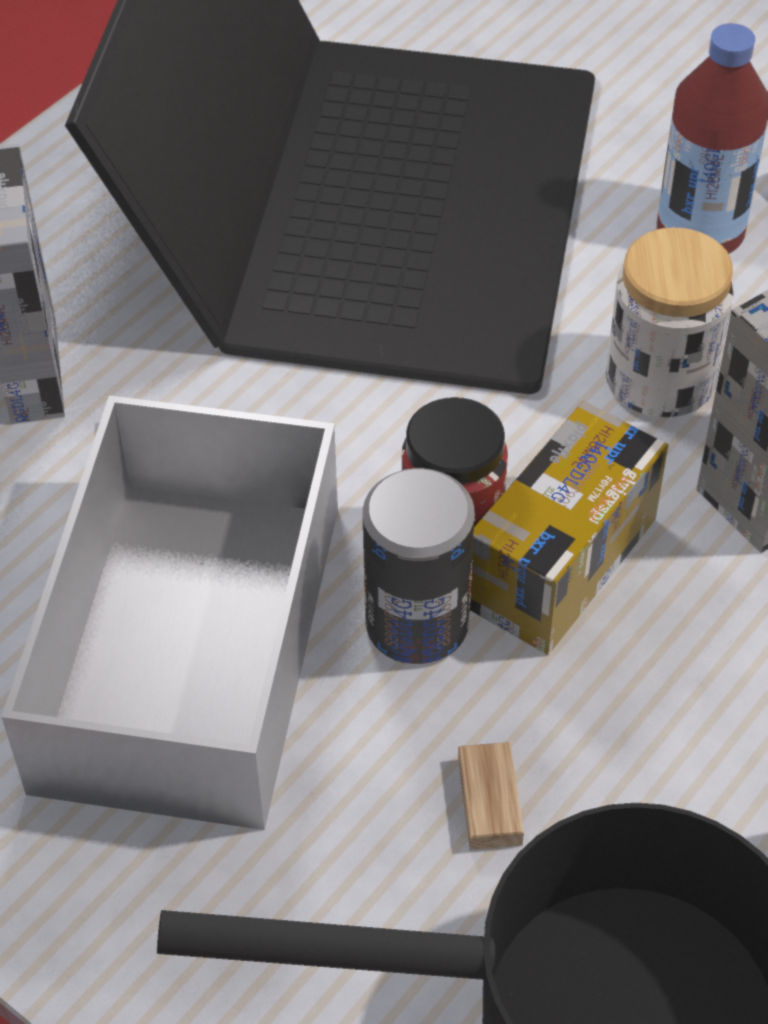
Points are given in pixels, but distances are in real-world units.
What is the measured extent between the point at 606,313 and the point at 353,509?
254 millimetres

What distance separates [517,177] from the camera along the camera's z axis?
146.6cm

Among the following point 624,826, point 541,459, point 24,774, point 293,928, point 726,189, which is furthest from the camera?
point 726,189

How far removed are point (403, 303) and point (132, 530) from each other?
0.872ft

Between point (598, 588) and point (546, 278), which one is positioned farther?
point (546, 278)

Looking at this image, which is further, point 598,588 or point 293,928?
point 598,588

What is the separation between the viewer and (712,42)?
51.41 inches

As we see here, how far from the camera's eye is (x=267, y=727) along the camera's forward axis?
1.103 meters

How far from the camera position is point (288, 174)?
4.821ft

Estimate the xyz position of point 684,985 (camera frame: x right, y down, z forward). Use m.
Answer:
(0.168, 0.264, 1.077)

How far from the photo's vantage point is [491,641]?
1223 mm

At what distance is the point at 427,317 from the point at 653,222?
0.203m

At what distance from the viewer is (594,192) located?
1472 millimetres

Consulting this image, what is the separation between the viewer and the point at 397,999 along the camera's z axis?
1077 millimetres

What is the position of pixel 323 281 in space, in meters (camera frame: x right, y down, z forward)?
(-0.044, -0.167, 1.399)

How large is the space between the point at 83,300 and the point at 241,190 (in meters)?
0.141

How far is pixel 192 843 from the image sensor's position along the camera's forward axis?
1.138 metres
